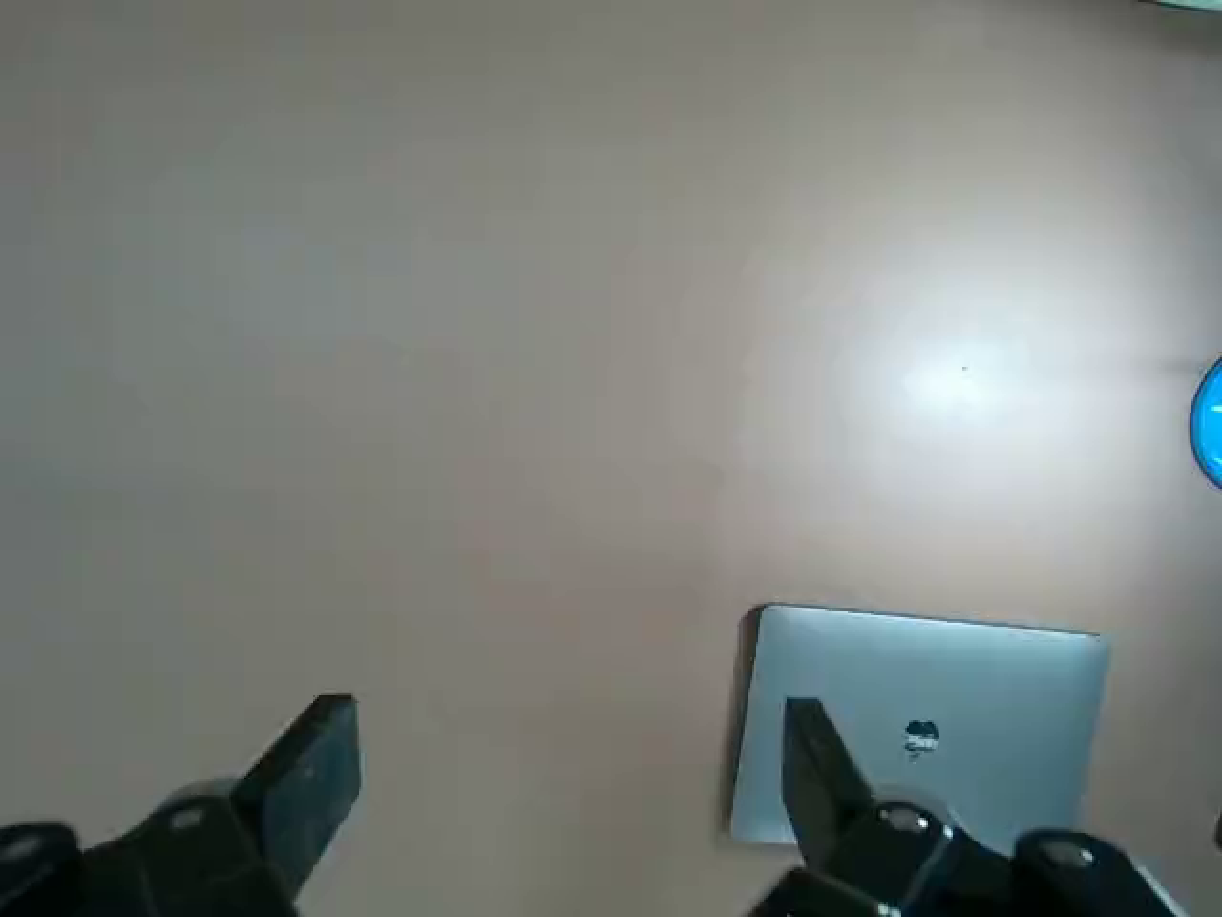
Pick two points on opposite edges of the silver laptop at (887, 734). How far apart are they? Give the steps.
True size ~ 30.0 cm
Opposite edges: (745, 721), (1090, 753)
Apparent size = sqrt((1090 - 745)**2 + (753 - 721)**2) = 346 px
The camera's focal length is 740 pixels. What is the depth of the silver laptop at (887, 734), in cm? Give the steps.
Distance = focal length * true size / apparent size = 740 * 30.0 / 346 = 64.2 cm
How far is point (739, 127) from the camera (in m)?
0.571
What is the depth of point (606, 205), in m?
0.576
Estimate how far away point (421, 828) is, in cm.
63.2
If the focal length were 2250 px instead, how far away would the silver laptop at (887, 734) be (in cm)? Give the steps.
Distance = focal length * true size / apparent size = 2250 * 30.0 / 346 = 195.1 cm
